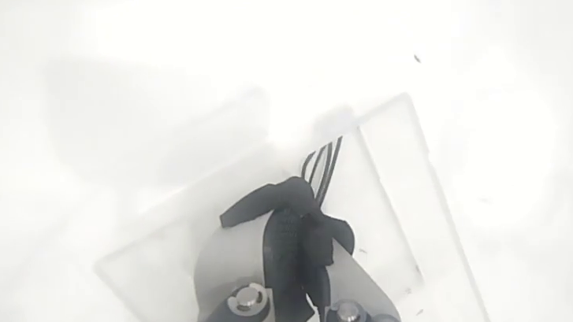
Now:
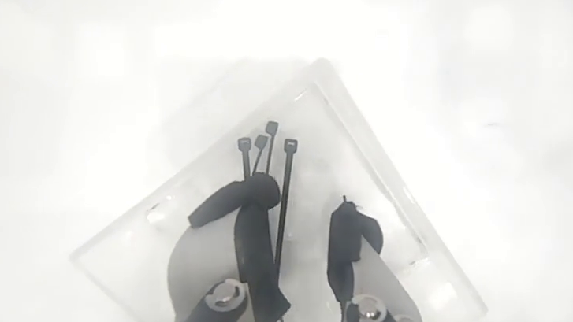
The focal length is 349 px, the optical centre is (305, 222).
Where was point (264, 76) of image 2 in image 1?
[308, 113]
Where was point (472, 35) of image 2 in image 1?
[486, 123]
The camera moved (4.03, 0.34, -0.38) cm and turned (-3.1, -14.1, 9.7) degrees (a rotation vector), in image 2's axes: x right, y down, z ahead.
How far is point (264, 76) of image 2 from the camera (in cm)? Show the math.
In image 1: (308, 113)
Lens distortion: small
Without the rotation = (308, 113) rotated by (3.1, 14.1, -9.7) degrees = (375, 82)
Disparity in x = 375 - 264 = 111 px
Pixels from centre = 375 - 305 = 70 px
Depth = (focal length · move right - pixels from centre · move ahead) / disparity = (349 · 4.03 - 70 · (-0.38)) / 111 = (1406.47 - (-26.6)) / 111 = 1433.07 / 111 = 12.9 cm
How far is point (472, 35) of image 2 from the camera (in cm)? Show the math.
In image 1: (486, 123)
Lens distortion: small
Without the rotation = (486, 123) rotated by (3.1, 14.1, -9.7) degrees = (592, 39)
Disparity in x = 592 - 472 = 120 px
Pixels from centre = 592 - 305 = 287 px
Depth = (focal length · move right - pixels from centre · move ahead) / disparity = (349 · 4.03 - 287 · (-0.38)) / 120 = (1406.47 - (-109.06)) / 120 = 1515.53 / 120 = 12.6 cm
